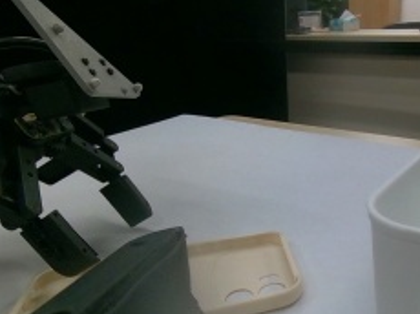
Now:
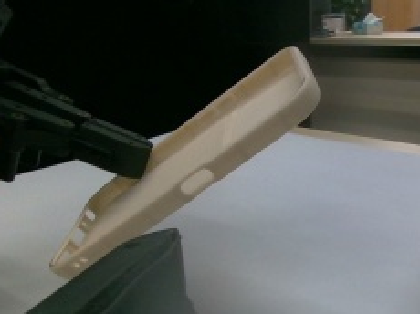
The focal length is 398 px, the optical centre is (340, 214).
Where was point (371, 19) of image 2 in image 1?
[347, 16]
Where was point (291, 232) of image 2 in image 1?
[261, 218]
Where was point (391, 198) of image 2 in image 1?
[360, 184]
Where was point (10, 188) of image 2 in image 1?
out of view
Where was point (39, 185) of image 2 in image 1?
hidden
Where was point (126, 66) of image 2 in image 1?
hidden
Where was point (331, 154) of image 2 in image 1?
[303, 144]
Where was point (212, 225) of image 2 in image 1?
[183, 213]
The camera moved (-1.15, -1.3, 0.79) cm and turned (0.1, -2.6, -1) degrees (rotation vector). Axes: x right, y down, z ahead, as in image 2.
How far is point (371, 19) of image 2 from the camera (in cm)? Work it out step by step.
In image 1: (347, 16)
Lens distortion: small
With the camera's turn undone = (347, 16) rotated by (-0.1, 2.6, 1) degrees = (369, 17)
Shift in x = 369 - 371 = -2 px, too small to triangulate
Estimated depth ~ 199.5 cm
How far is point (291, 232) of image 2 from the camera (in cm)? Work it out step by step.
In image 1: (261, 218)
Lens distortion: small
With the camera's turn undone = (261, 218) rotated by (-0.1, 2.6, 1) degrees = (280, 217)
Shift in y = 217 - 232 = -15 px
Pixels from centre = 217 - 214 = 3 px
Depth = (focal length * move down - pixels from centre * move ahead) / shift = (398 * (-1.3) - 3 * 0.79) / (-15) = (-517.4 - 2.37) / (-15) = -519.77 / (-15) = 34.7 cm
